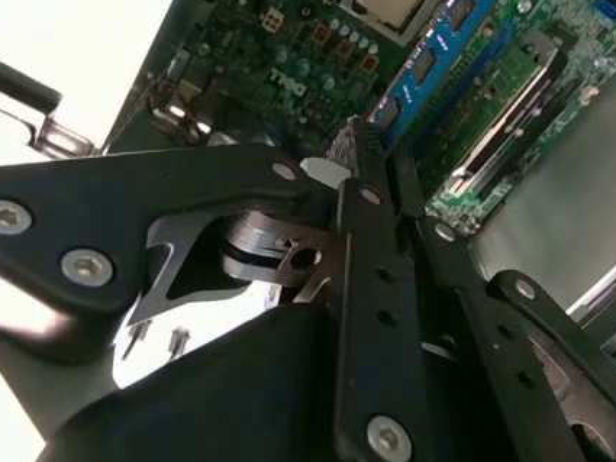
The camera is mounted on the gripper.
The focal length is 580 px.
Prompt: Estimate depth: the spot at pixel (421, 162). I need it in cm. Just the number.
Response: 37.1

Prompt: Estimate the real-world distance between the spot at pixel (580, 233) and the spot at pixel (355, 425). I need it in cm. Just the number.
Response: 29.9

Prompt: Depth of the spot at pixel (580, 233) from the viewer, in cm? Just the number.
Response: 32.5

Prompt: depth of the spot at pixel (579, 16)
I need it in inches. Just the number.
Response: 13.6

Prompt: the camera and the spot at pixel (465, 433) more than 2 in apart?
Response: yes

